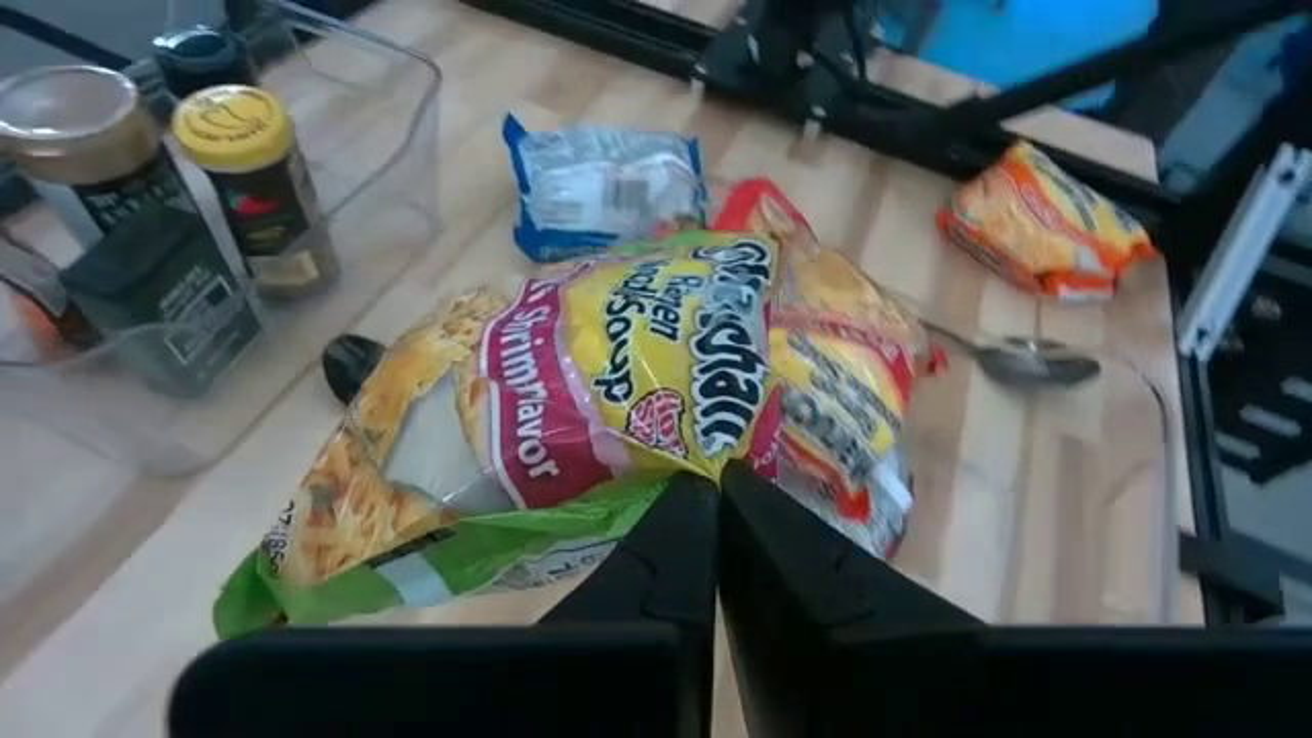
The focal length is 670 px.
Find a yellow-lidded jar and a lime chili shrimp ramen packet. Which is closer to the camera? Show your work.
Yellow-lidded jar: pixel (234, 130), depth ≈ 30.6 cm
Lime chili shrimp ramen packet: pixel (577, 382), depth ≈ 12.3 cm
Comparison: 12.3 < 30.6
Answer: lime chili shrimp ramen packet
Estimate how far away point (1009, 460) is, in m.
0.398
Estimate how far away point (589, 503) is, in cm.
11.8
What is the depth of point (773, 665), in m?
0.073
